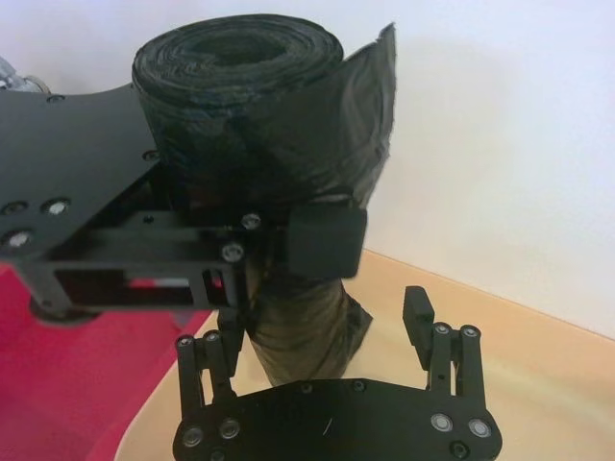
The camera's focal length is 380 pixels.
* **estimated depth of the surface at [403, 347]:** 35.4 centimetres
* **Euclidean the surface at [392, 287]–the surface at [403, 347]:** 6.0 centimetres
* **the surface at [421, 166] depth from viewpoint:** 26.5 centimetres
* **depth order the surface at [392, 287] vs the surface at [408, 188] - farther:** The surface at [392, 287]
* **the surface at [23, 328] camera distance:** 33.3 centimetres
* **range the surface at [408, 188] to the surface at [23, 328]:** 35.4 centimetres
